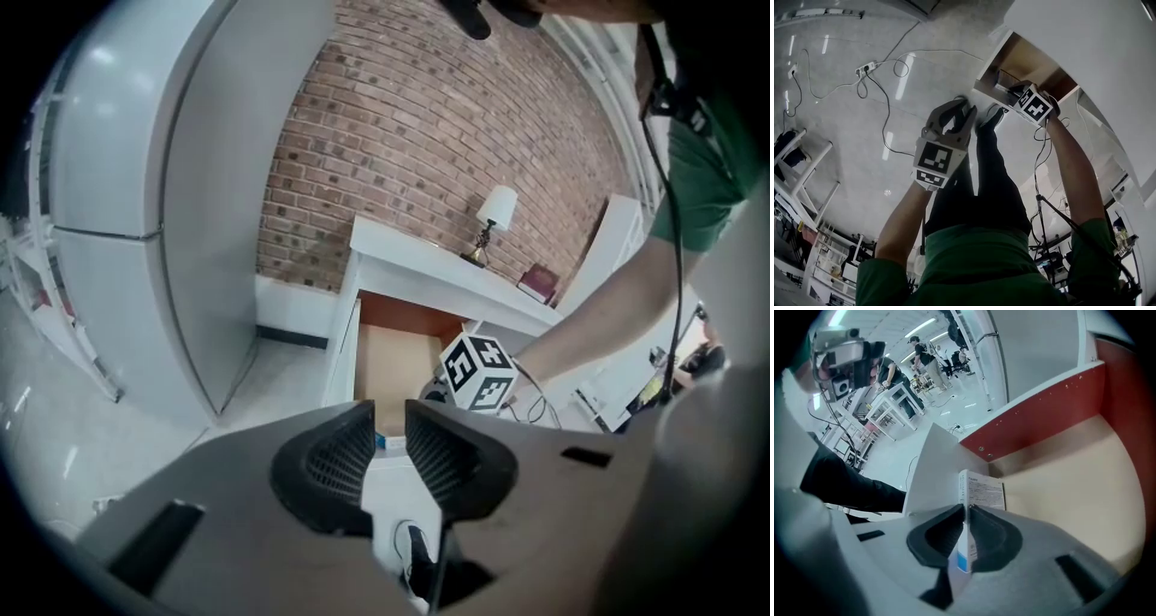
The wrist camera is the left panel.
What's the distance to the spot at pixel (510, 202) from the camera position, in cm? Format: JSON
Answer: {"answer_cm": 62.7}
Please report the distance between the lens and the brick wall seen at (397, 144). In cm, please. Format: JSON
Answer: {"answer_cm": 58.7}
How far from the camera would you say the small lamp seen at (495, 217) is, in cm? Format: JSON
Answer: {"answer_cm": 65.0}
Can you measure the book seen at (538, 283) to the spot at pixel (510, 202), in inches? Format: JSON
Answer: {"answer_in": 16.2}
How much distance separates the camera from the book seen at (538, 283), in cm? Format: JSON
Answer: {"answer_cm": 73.1}
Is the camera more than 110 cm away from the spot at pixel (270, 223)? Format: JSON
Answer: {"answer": false}
